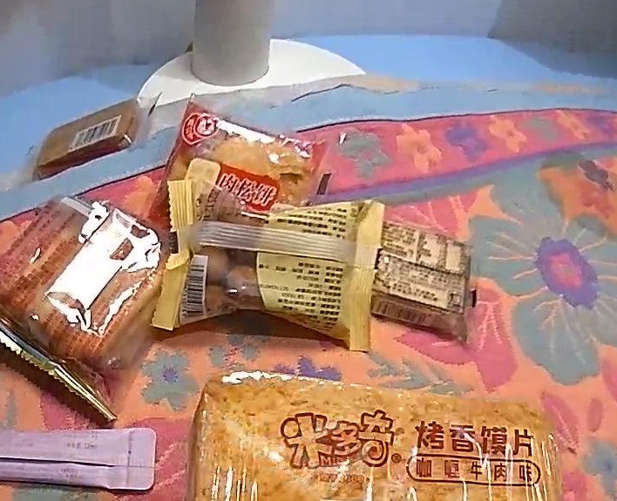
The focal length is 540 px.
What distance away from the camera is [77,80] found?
0.36 m

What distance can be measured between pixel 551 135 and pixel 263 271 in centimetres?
25.0

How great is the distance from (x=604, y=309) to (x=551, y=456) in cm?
20.4

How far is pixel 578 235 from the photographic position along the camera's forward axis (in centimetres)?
29.7

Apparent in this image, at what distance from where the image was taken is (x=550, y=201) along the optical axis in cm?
31.0

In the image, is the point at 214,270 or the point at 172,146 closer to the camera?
the point at 214,270

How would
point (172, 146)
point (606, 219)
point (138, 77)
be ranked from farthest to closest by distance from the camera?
point (138, 77)
point (606, 219)
point (172, 146)

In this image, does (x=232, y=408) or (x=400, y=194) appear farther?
(x=400, y=194)

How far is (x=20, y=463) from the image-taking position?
0.18 metres

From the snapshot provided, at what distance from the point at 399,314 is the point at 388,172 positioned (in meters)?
0.09

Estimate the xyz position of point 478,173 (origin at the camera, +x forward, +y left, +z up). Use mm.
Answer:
(311, -99, 49)

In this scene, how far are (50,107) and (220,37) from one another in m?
0.13

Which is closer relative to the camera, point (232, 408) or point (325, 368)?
point (232, 408)

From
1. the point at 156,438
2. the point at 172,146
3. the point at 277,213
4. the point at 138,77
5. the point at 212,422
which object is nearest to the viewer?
the point at 212,422

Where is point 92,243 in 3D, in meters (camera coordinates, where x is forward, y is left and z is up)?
(0.213, 0.090, 0.007)

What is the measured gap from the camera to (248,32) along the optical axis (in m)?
0.31

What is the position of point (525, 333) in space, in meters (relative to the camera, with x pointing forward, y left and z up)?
(0.250, -0.108, -0.038)

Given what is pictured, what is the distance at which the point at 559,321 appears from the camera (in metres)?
0.26

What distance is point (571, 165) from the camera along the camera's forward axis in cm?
33.7

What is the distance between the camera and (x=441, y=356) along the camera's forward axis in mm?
235

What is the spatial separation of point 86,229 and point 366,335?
0.424 ft

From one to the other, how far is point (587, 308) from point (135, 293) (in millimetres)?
228

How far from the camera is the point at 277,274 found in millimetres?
216
